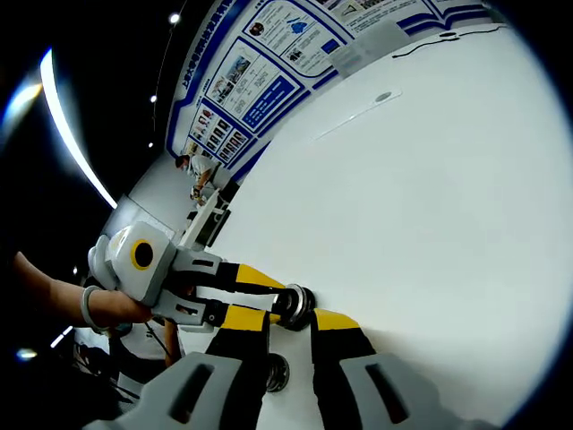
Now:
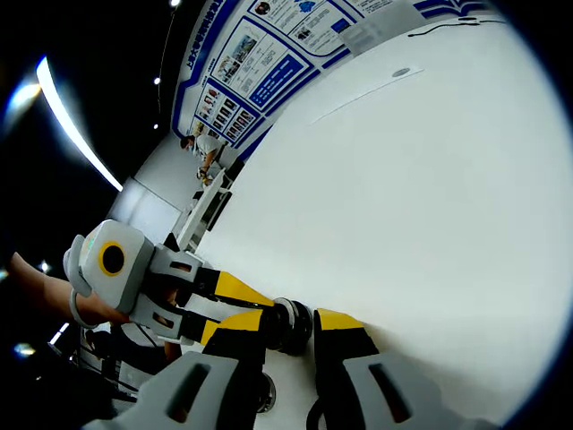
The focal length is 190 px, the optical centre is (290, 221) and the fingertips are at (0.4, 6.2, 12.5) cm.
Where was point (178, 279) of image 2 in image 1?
[201, 273]
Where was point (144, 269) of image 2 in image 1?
[167, 267]
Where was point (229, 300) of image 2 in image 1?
[248, 287]
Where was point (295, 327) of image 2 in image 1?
[304, 308]
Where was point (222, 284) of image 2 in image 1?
[242, 273]
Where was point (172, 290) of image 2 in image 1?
[192, 286]
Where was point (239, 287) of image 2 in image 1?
[257, 275]
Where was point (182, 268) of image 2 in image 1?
[204, 264]
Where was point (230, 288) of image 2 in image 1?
[250, 276]
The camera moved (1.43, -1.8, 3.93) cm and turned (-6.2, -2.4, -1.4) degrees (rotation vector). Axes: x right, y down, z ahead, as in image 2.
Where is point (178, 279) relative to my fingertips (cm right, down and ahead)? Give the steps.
In image 1: (201, 273)
Lens distortion: too large to triangulate
Depth ~ 13.6 cm
Right of the camera ~ -9.5 cm
Down from the camera ~ 4.9 cm
Offset = (right, down, depth) - fingertips = (-9.5, 4.9, 13.6) - (0.4, 6.2, 12.5) = (-9.9, -1.3, 1.1) cm
Between the fingers? no
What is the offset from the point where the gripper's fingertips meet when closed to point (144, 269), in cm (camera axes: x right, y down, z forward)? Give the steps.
In image 1: (167, 267)
Lens distortion: too large to triangulate
Depth ~ 13.2 cm
Right of the camera ~ -13.3 cm
Down from the camera ~ 4.3 cm
Offset = (right, down, depth) - fingertips = (-13.3, 4.3, 13.2) - (0.4, 6.2, 12.5) = (-13.7, -1.9, 0.7) cm
Between the fingers? no
